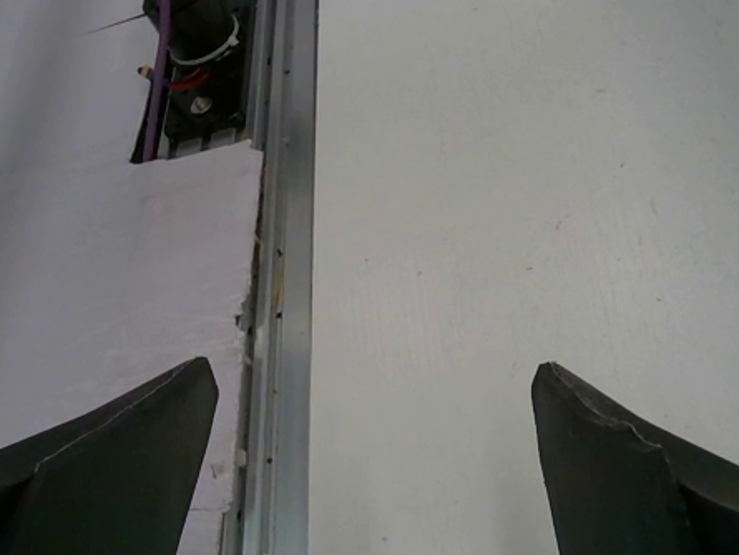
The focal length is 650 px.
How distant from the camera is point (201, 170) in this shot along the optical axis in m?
0.511

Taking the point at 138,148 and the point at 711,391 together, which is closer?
the point at 711,391

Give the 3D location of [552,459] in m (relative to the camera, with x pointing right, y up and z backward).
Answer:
(0.038, -0.038, -0.131)

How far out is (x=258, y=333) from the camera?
411 mm

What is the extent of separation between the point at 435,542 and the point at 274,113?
35.7 cm

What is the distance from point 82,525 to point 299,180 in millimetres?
401

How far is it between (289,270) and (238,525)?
16.5 cm

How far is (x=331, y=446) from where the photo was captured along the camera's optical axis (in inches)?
13.69

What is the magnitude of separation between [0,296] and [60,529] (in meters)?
0.486

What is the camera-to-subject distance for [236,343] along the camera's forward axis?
1.325 ft

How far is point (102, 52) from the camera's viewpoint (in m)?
0.665

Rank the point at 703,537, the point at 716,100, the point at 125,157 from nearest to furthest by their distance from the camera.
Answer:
the point at 703,537 < the point at 716,100 < the point at 125,157

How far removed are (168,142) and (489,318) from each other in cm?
32.8

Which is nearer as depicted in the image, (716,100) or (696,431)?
(696,431)

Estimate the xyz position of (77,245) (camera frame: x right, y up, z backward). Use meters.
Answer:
(-0.224, 0.024, -0.509)

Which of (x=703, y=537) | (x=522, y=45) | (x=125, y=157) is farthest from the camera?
(x=125, y=157)

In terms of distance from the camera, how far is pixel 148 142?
550 mm

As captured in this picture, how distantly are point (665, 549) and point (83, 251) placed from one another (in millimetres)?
499

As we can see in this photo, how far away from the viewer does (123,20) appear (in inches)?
27.17

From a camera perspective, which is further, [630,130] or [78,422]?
[630,130]

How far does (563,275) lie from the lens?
1.184ft

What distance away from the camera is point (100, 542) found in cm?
9.4

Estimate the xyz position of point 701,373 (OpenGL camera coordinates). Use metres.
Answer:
(0.162, -0.046, -0.307)
